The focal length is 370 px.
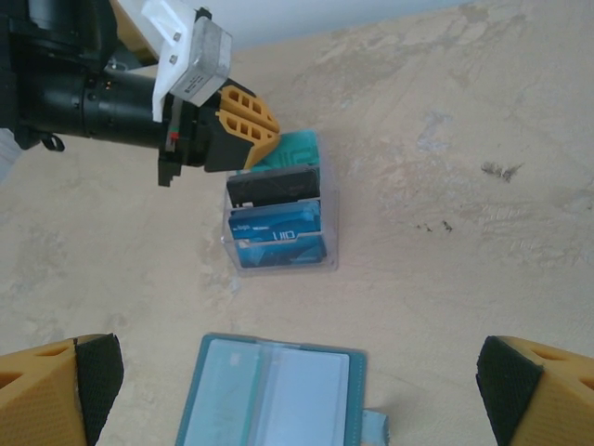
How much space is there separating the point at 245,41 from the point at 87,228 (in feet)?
1.39

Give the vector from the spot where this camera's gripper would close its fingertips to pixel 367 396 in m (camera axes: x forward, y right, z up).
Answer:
(0.194, 0.057, -0.105)

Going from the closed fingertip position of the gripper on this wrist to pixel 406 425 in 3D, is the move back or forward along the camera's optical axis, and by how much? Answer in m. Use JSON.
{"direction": "forward", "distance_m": 0.176}

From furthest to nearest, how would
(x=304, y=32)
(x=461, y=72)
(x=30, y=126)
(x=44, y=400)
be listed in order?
1. (x=304, y=32)
2. (x=461, y=72)
3. (x=30, y=126)
4. (x=44, y=400)

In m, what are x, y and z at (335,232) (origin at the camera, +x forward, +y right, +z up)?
(0.363, 0.040, -0.012)

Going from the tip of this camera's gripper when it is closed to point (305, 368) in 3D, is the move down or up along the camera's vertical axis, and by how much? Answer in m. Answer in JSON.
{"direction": "down", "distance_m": 0.091}

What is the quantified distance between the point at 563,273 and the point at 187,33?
0.32 m

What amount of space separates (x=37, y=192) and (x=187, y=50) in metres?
0.53

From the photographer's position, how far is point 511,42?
41.4cm

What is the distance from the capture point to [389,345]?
30.1cm

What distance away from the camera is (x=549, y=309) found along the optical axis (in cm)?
27.4

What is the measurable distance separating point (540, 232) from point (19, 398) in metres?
0.35

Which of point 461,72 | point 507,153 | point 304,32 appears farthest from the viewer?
point 304,32

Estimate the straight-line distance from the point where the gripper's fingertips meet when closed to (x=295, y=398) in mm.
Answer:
234

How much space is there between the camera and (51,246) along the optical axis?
1.696 feet

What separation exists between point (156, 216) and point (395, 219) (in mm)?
301

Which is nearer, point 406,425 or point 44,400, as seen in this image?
point 44,400

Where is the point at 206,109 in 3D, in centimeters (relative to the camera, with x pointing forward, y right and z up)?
(28.4, -6.9, 8.7)

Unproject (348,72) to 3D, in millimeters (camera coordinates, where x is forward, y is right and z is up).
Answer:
(484, 71, 197)

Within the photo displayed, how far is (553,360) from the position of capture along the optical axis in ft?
0.25

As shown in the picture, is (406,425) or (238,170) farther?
(238,170)

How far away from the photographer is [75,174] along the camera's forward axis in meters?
0.59

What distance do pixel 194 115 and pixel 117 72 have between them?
6.7 centimetres

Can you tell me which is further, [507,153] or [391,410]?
[507,153]

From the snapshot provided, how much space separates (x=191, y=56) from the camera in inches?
8.81

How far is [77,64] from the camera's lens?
0.26m

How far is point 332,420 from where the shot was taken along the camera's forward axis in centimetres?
28.2
